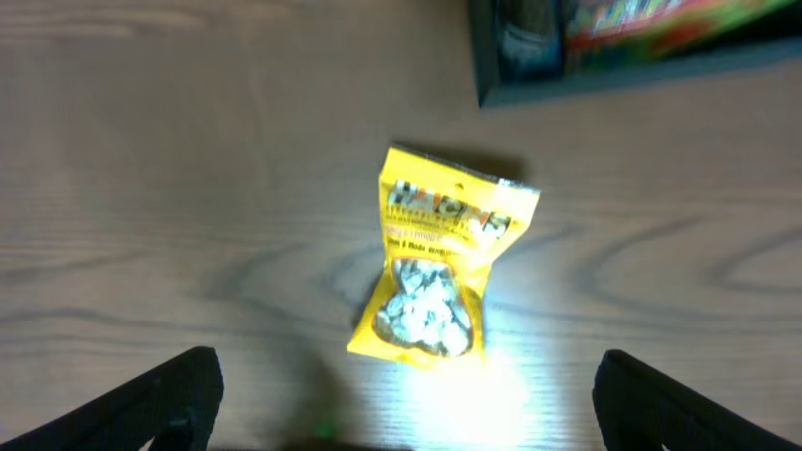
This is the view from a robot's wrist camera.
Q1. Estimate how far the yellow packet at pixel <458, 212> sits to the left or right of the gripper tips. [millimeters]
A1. My estimate is 38mm right.

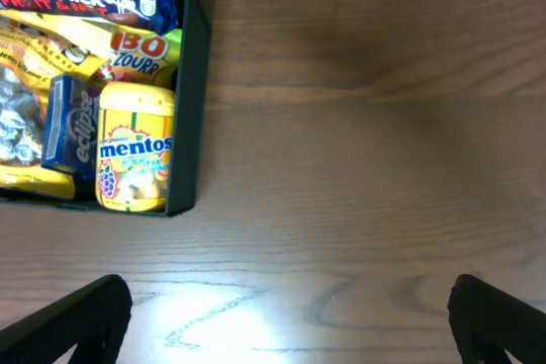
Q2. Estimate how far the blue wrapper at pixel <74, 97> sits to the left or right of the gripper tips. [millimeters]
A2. My estimate is 171mm left.

